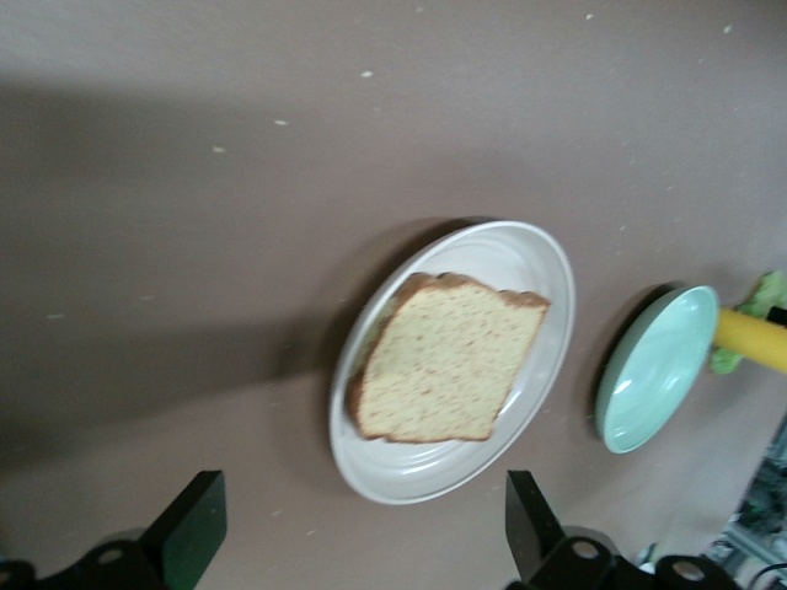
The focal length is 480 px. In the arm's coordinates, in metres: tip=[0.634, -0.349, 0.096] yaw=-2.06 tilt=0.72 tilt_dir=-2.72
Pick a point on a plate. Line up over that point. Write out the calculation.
Plate: pixel (509, 255)
Where the gripper would land: (255, 341)
Error right in the image ≈ 0.172 m
Error up in the image ≈ 0.005 m
Image right, in the arm's axes = (cos(yaw), sin(yaw)) = (cos(-2.06), sin(-2.06)) = (-0.470, -0.883)
Image up, in the arm's axes = (-sin(yaw), cos(yaw)) = (0.883, -0.470)
Move = error right * image right + error up * image up = 0.172 * (-0.470, -0.883) + 0.005 * (0.883, -0.470) = (-0.076, -0.154) m
Target = tip + move = (0.634, -0.349) + (-0.076, -0.154) = (0.558, -0.503) m
Distance to move = sqrt((-0.076)^2 + (-0.154)^2) = 0.172 m
Lined up to begin with (within 0.02 m)? 0.172 >= 0.02, so no
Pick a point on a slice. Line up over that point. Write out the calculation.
Slice: pixel (449, 350)
Where the gripper would land: (255, 341)
Error right in the image ≈ 0.111 m
Error up in the image ≈ -0.041 m
Image right, in the arm's axes = (cos(yaw), sin(yaw)) = (cos(-2.06), sin(-2.06)) = (-0.470, -0.883)
Image up, in the arm's axes = (-sin(yaw), cos(yaw)) = (0.883, -0.470)
Move = error right * image right + error up * image up = 0.111 * (-0.470, -0.883) + (-0.041) * (0.883, -0.470) = (-0.088, -0.079) m
Target = tip + move = (0.634, -0.349) + (-0.088, -0.079) = (0.546, -0.428) m
Distance to move = sqrt((-0.088)^2 + (-0.079)^2) = 0.118 m
Lined up to begin with (within 0.02 m)? 0.118 >= 0.02, so no
